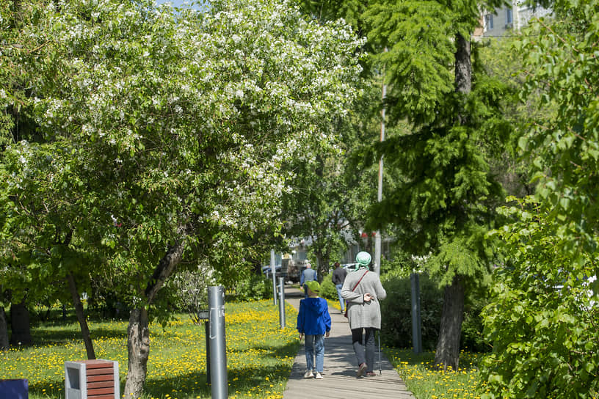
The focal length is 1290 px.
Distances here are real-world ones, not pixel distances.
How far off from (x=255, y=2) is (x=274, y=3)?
0.81 m

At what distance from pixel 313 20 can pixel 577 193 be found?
1989 cm

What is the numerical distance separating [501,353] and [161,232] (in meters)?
6.49

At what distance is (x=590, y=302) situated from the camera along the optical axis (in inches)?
360

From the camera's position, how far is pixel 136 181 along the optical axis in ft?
50.8

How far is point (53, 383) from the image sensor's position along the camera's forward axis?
2084 cm

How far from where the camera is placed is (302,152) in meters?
17.7

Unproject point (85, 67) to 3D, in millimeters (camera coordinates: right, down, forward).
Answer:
(-2515, -1549, 15156)

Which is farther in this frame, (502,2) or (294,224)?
(294,224)

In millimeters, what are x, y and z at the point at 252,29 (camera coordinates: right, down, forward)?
(-669, -2440, 18516)

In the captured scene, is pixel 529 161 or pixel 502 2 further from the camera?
pixel 502 2

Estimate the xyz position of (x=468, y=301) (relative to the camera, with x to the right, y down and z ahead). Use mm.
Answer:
(3067, 1843, 23375)

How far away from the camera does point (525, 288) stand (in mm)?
9727

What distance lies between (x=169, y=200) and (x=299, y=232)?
5315 centimetres

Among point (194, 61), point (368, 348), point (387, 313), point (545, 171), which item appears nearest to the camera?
point (545, 171)

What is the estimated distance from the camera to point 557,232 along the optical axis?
553 centimetres

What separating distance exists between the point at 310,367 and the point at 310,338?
44cm

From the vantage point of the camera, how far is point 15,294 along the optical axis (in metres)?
17.2

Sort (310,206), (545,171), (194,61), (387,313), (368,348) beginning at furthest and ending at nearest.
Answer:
(310,206), (387,313), (368,348), (194,61), (545,171)

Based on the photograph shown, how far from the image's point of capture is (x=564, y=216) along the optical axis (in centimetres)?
569

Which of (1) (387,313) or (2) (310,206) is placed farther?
(2) (310,206)

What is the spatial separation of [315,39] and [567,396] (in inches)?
621

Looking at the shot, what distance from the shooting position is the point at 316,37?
23281mm
